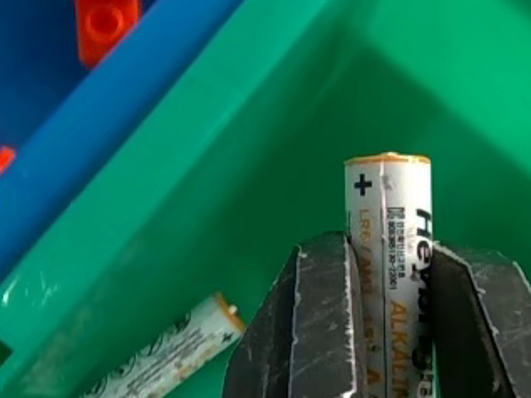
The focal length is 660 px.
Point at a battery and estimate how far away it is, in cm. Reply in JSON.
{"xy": [211, 326], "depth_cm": 17.5}
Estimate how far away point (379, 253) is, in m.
0.104
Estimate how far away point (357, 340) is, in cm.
7.2
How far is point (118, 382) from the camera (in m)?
0.174
